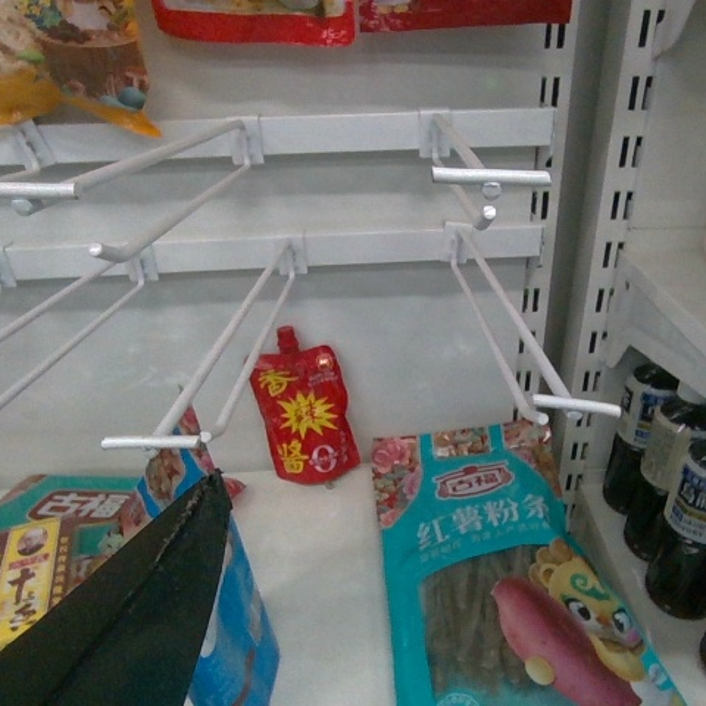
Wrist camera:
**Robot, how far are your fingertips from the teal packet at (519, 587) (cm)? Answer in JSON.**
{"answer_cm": 40.7}

